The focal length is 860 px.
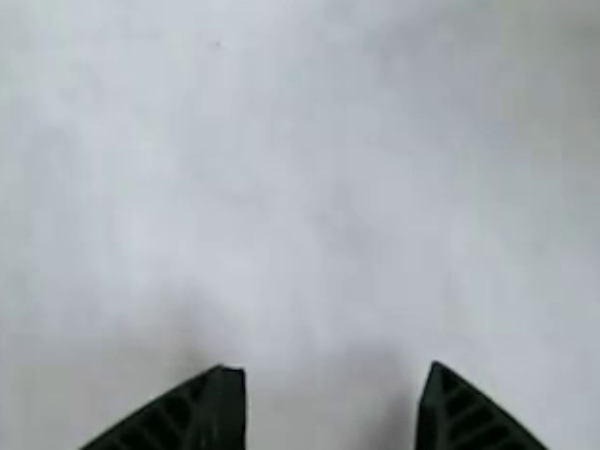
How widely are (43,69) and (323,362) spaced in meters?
0.068

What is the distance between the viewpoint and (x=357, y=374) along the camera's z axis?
13.4 centimetres

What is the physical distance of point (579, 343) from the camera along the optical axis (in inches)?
5.04

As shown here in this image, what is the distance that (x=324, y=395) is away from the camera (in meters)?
0.135

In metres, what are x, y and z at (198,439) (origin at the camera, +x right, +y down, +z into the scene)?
(-0.014, 0.029, 0.113)

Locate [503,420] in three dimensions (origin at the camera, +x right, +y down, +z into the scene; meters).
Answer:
(0.026, 0.025, 0.112)

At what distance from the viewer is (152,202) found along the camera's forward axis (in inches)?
5.61

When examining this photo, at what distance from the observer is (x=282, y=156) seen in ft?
0.455

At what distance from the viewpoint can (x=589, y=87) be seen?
0.428 ft

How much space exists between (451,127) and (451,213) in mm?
13

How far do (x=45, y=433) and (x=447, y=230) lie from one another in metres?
0.075

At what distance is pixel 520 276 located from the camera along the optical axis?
0.130 meters

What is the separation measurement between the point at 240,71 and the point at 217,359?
47mm

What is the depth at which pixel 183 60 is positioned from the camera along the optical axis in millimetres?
143

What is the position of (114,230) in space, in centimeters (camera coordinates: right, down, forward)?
(-3.1, 0.1, 14.4)

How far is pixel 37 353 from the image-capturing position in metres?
0.145
